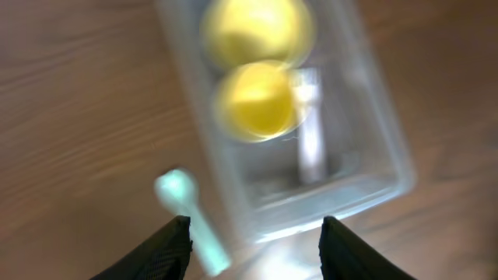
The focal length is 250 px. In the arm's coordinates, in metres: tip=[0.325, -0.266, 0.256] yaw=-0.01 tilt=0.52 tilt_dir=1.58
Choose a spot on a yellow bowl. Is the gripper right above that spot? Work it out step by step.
Yellow bowl: at (254, 30)
Where the gripper would land: (251, 176)
Error right in the image ~ 0.003 m
Error up in the image ~ 0.202 m
Image right, in the arm's axes = (cos(yaw), sin(yaw)) = (cos(-0.01), sin(-0.01)) = (1.000, -0.010)
Image up, in the arm's axes = (-sin(yaw), cos(yaw)) = (0.010, 1.000)
Move = error right * image right + error up * image up = 0.003 * (1.000, -0.010) + 0.202 * (0.010, 1.000) = (0.005, 0.202) m
Target = tip + move = (0.325, -0.266) + (0.005, 0.202) = (0.330, -0.064) m
Length of the move = sqrt(0.005**2 + 0.202**2) = 0.202 m
Lined up (within 0.02 m)? 0.202 >= 0.02, so no
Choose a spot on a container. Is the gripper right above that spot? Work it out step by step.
Container: at (277, 206)
Where the gripper would land: (251, 176)
Error right in the image ~ 0.036 m
Error up in the image ~ -0.042 m
Image right, in the arm's axes = (cos(yaw), sin(yaw)) = (cos(-0.01), sin(-0.01)) = (1.000, -0.010)
Image up, in the arm's axes = (-sin(yaw), cos(yaw)) = (0.010, 1.000)
Move = error right * image right + error up * image up = 0.036 * (1.000, -0.010) + (-0.042) * (0.010, 1.000) = (0.036, -0.042) m
Target = tip + move = (0.325, -0.266) + (0.036, -0.042) = (0.361, -0.308) m
Length of the move = sqrt(0.036**2 + (-0.042)**2) = 0.055 m
Lined up (within 0.02 m)? 0.055 >= 0.02, so no
